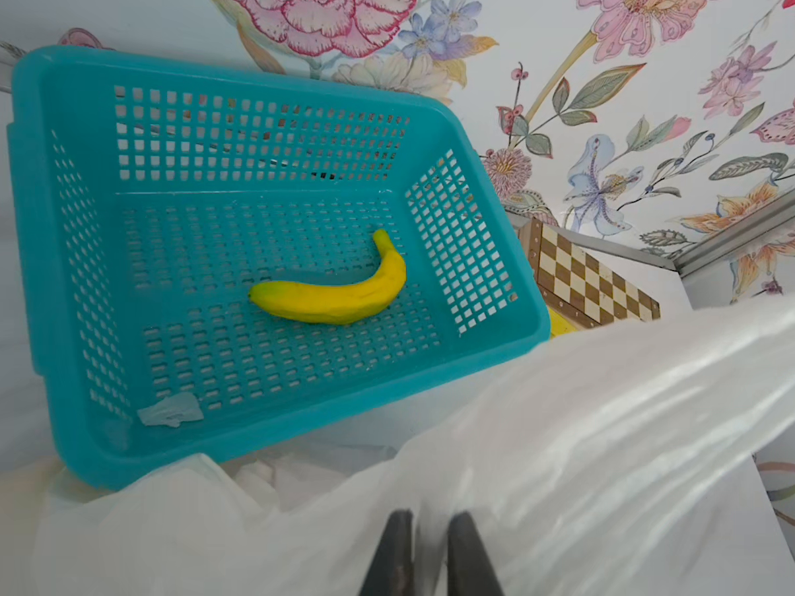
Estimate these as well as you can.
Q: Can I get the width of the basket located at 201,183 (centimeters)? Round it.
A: 36 centimeters
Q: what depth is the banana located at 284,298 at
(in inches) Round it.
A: 14 inches
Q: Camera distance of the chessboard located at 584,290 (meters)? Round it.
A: 0.58 meters
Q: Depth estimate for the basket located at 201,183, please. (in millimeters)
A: 391 millimeters
